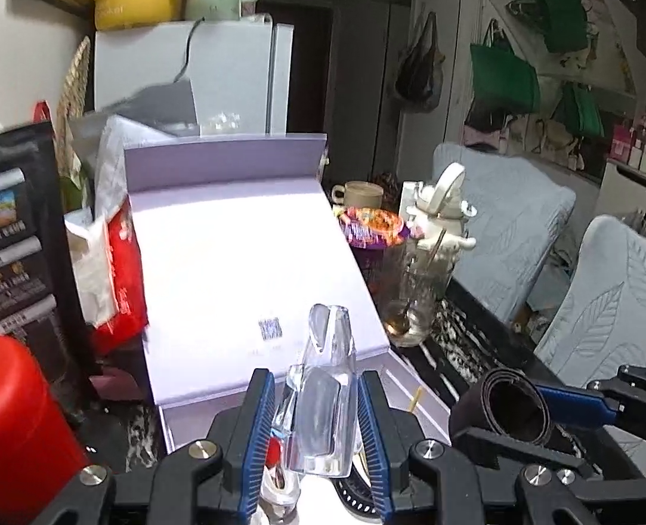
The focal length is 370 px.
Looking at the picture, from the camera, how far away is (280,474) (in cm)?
23.8

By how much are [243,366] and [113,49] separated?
2.773ft

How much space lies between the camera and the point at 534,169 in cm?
75.1

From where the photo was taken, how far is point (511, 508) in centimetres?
6.0

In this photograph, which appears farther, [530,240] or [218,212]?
[530,240]

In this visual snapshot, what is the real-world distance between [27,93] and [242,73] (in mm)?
521

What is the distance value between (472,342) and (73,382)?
47.5 centimetres

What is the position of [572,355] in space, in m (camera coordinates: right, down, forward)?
(0.395, 0.139, 0.464)

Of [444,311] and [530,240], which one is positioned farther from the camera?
[530,240]

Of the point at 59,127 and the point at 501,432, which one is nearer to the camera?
the point at 501,432

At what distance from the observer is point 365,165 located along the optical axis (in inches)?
127.99

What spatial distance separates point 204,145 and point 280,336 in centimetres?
20.7

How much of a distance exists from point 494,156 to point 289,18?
3.225 metres

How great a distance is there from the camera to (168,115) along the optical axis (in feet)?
1.443

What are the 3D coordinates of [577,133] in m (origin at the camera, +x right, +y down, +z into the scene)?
(1.667, -0.866, 1.867)

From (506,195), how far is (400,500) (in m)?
0.838

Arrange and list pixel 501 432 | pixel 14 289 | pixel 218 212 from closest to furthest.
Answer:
1. pixel 501 432
2. pixel 14 289
3. pixel 218 212

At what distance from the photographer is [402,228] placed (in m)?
0.508

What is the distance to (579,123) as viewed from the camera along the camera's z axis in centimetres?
178.4

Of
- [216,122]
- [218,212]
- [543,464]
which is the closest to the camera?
[543,464]

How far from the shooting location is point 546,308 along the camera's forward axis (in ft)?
4.690

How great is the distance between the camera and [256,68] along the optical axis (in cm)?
83.2

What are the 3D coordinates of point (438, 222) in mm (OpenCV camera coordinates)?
(178, -63, 544)
